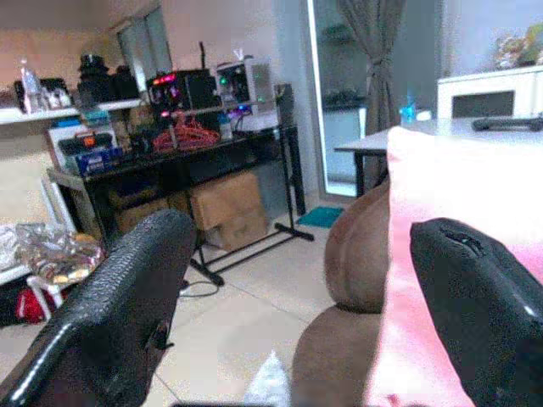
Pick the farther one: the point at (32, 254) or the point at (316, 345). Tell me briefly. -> The point at (32, 254), by depth.
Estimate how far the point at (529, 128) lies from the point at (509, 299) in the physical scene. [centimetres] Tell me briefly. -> I'd say 127.5 centimetres.
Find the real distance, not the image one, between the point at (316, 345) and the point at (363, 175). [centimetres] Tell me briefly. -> It's about 65.8 centimetres.
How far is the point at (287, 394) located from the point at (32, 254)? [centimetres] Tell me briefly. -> Roughly 137.5 centimetres in a straight line.
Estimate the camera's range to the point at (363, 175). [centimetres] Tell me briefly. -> Roughly 123.9 centimetres from the viewpoint.
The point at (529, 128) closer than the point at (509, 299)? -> No
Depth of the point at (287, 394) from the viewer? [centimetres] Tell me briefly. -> Around 72.2 centimetres.
